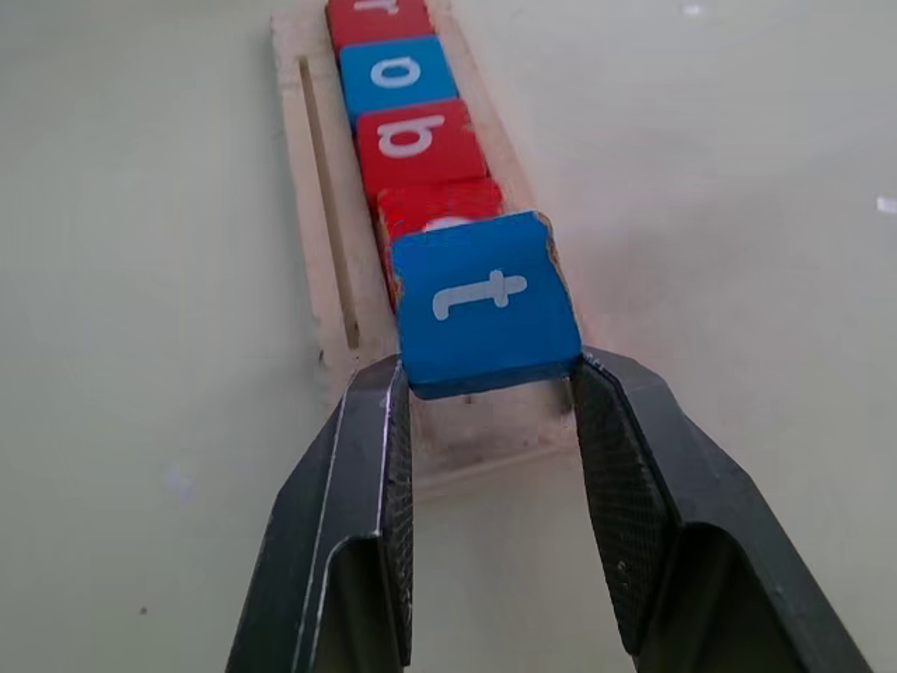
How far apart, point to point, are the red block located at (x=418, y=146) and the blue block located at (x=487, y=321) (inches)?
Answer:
Roughly 2.7 inches in a straight line.
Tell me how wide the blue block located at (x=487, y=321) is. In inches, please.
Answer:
It's about 1.2 inches across.
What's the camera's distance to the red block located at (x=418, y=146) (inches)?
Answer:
Depth: 5.7 inches.
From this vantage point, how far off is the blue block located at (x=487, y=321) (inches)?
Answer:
About 3.8 inches.
